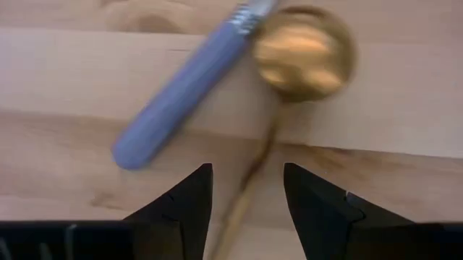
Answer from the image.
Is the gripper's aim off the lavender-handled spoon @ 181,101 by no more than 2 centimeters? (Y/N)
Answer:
N.
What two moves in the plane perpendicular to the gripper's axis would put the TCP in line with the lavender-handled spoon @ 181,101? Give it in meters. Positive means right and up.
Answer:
[-0.032, +0.031]
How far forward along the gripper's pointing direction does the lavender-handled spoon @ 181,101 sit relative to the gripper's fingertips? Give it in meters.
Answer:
0.008
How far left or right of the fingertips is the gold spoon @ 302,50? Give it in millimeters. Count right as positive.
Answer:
+17
